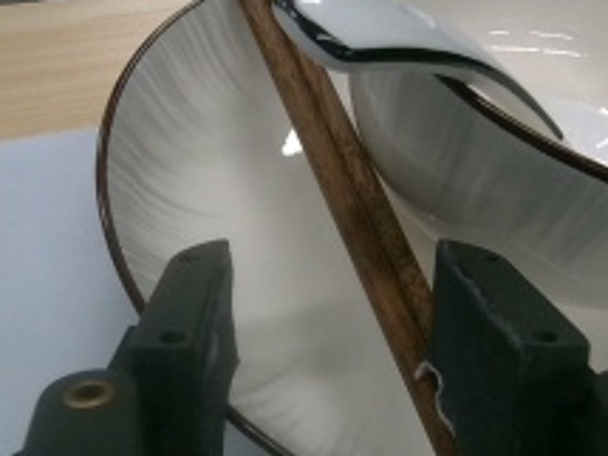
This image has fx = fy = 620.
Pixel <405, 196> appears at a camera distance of 12.7 cm.
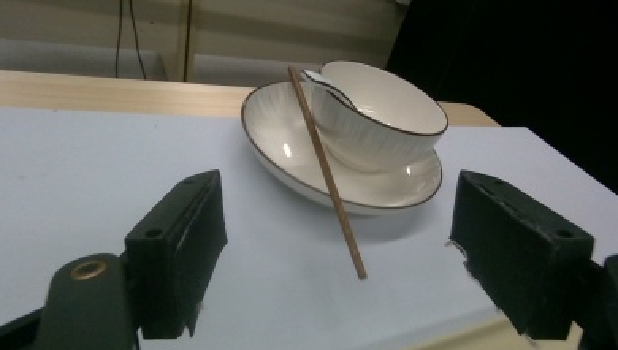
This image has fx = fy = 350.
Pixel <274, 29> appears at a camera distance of 145.2 cm.
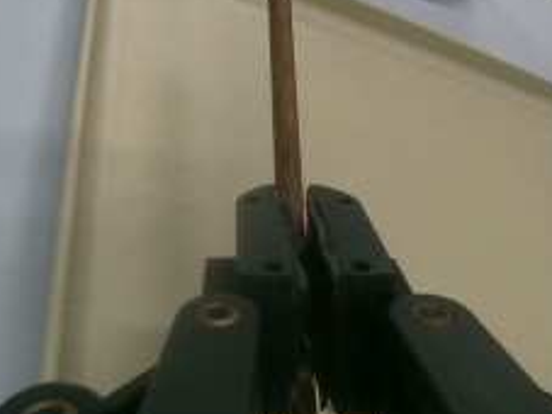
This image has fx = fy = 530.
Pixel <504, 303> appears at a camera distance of 19.9 cm.
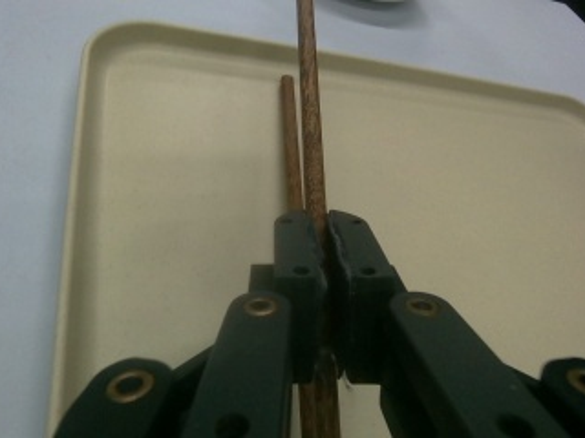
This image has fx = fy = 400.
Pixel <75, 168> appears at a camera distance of 13.7 cm.
